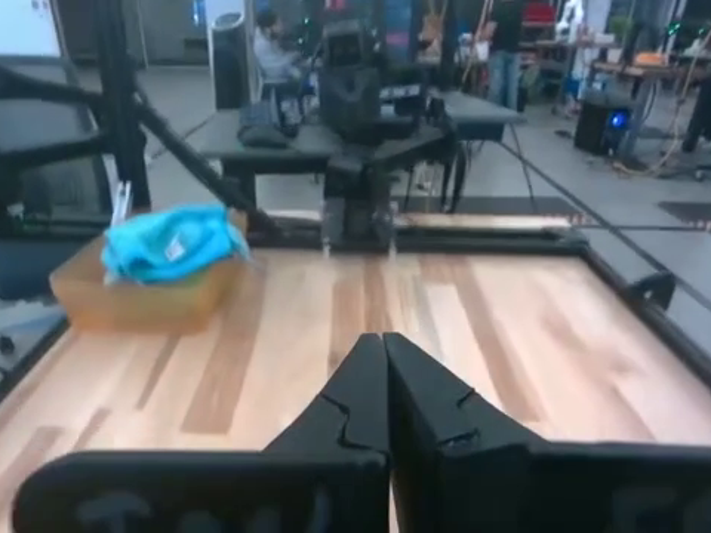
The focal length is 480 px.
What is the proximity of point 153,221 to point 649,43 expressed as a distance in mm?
5017

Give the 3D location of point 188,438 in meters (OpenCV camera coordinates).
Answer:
(-0.151, 0.156, 0.425)

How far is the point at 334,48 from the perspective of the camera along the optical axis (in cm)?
58.7

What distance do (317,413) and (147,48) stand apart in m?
4.918

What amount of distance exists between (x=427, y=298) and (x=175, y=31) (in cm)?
437.9

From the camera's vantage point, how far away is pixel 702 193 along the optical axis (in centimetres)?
410.6

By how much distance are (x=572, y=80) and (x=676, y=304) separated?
310.7 centimetres

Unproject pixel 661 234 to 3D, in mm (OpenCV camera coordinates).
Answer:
(2025, -211, 3289)

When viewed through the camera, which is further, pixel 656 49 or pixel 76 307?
pixel 656 49

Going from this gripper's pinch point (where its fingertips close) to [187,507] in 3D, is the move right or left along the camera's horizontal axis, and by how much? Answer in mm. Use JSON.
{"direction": "left", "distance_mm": 17}

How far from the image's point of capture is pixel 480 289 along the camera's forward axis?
0.701m

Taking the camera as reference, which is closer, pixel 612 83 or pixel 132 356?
pixel 132 356

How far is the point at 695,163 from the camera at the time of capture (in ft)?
14.915

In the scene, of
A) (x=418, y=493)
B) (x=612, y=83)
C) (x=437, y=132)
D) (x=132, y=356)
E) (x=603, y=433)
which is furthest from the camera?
(x=612, y=83)

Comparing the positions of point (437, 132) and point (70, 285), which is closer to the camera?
point (70, 285)

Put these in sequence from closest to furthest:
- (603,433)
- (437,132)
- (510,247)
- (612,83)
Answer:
(603,433) < (510,247) < (437,132) < (612,83)

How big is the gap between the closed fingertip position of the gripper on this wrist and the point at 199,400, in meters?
0.411

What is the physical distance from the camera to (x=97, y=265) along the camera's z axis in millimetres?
637

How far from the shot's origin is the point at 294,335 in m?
0.578

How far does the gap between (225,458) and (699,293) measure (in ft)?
10.105

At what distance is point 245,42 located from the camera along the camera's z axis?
1.888 m

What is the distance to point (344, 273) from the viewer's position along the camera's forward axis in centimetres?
72.7

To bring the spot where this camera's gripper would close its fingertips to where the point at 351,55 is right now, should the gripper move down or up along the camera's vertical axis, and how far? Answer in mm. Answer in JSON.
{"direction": "up", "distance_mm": 278}

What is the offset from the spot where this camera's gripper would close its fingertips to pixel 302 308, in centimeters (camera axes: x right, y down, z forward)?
(-7.5, 3.6, 52.1)

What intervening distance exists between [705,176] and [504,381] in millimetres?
5133

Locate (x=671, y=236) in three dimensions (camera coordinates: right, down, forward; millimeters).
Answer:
(2078, -200, 3267)

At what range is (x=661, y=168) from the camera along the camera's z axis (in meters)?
4.583
